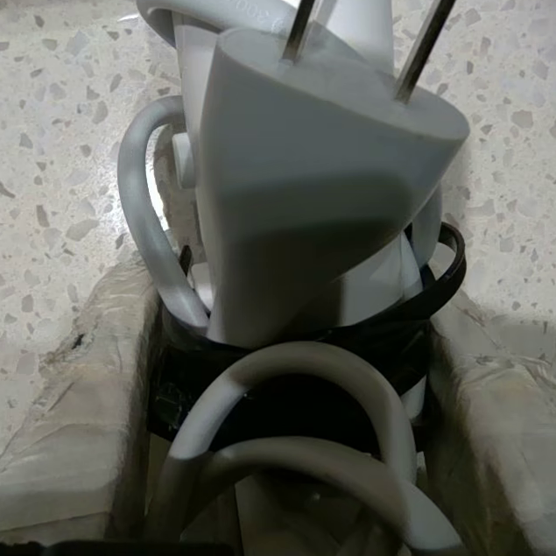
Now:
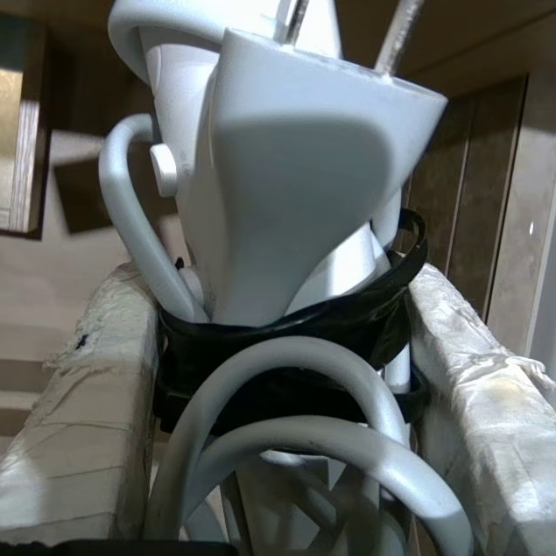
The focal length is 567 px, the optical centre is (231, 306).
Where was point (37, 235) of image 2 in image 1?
hidden
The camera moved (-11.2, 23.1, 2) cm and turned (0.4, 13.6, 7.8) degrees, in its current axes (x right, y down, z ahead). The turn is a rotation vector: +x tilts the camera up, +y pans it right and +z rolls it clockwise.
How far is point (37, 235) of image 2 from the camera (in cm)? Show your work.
In image 1: hidden, so can't triangulate
Depth by eye ≈ 64.5 cm
